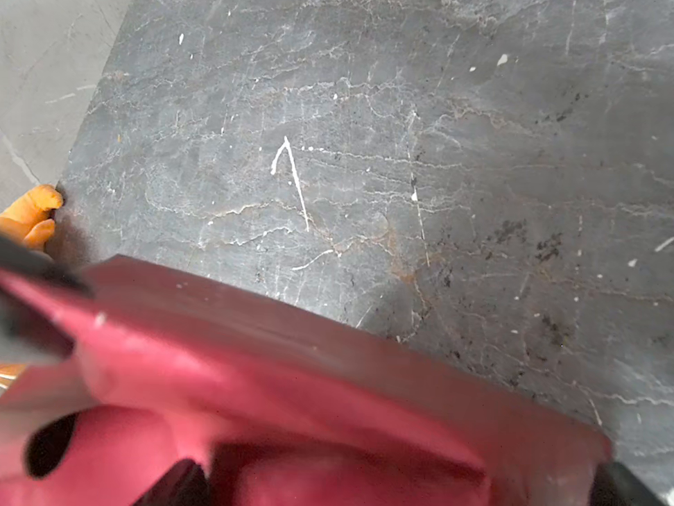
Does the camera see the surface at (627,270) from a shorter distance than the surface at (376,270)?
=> Yes.
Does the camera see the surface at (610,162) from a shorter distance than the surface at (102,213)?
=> Yes.
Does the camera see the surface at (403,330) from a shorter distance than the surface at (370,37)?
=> Yes.
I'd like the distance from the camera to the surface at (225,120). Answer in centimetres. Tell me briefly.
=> The surface at (225,120) sits 37.1 centimeters from the camera.
